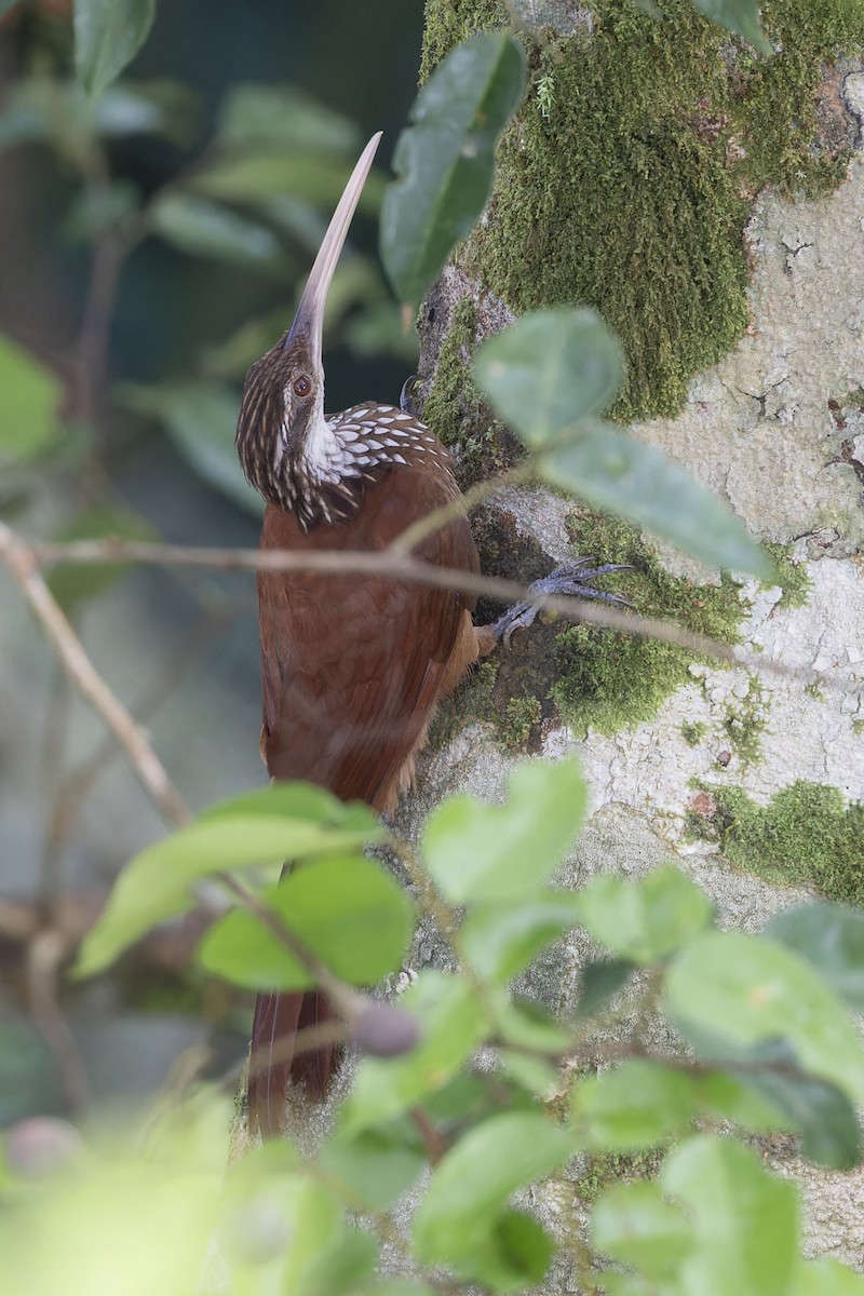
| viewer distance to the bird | 55.5 centimetres |
